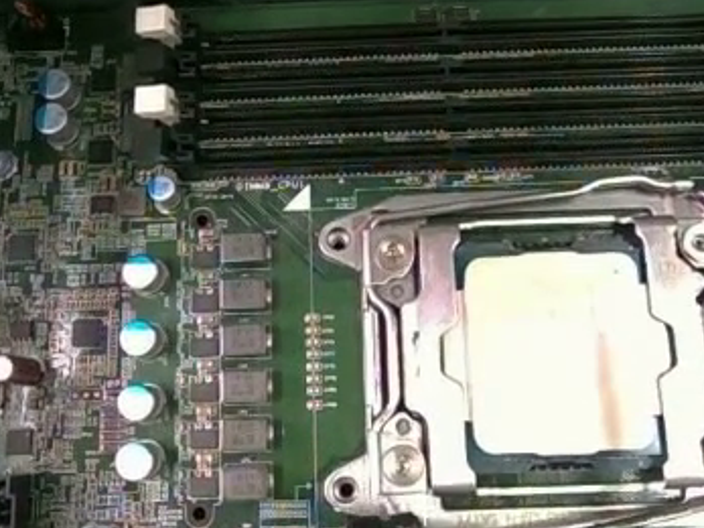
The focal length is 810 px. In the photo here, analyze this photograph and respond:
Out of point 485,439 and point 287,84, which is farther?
point 287,84

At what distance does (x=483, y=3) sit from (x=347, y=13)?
0.034 m

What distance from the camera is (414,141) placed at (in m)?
0.191

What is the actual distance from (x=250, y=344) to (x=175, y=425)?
2.5 cm

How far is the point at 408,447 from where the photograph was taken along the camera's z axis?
17.3 centimetres

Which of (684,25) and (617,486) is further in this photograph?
(684,25)

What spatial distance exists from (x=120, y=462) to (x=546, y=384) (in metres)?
0.092

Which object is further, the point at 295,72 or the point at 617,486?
the point at 295,72

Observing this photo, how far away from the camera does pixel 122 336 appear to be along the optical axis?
17.5 centimetres

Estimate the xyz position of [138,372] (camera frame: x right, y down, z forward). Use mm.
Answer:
(-48, 25, 183)

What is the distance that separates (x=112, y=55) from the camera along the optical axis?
199 mm

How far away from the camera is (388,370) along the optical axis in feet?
0.582

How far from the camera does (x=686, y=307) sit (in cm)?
17.7

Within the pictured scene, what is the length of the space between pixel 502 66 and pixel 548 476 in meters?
0.095

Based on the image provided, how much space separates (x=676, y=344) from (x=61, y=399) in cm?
13.7

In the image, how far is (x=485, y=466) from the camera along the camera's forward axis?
0.174 meters

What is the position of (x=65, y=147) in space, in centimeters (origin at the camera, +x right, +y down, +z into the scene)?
(-7.0, -2.9, 19.4)

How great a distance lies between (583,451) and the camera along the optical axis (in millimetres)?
170

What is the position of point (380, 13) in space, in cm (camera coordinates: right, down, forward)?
(0.7, -6.3, 20.0)

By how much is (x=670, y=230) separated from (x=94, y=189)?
5.30 inches

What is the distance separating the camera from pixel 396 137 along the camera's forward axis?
0.192 m
